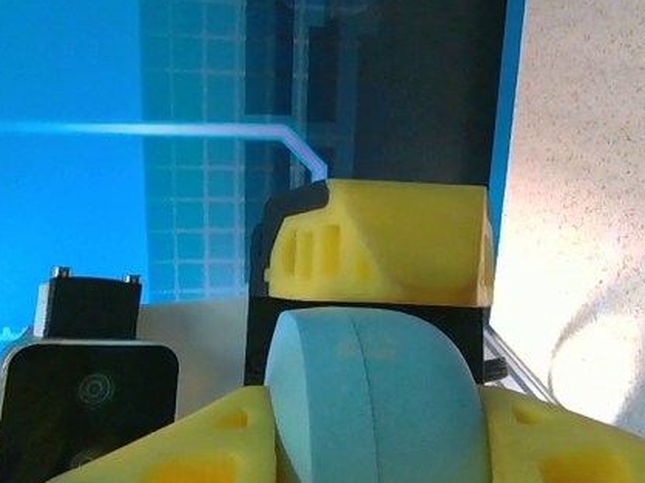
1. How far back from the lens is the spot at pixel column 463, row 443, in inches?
2.8in.
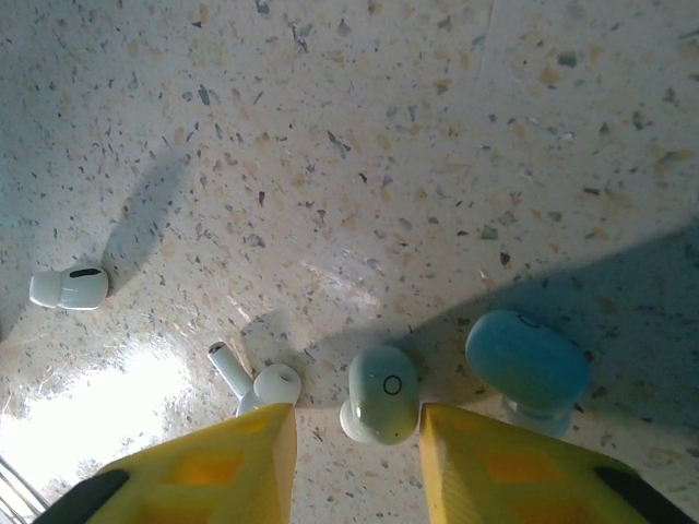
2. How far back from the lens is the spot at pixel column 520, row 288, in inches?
3.3in.
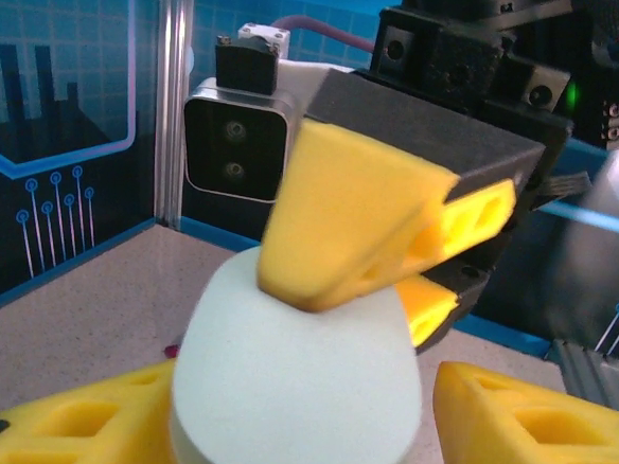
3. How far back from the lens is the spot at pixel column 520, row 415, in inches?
2.7in.
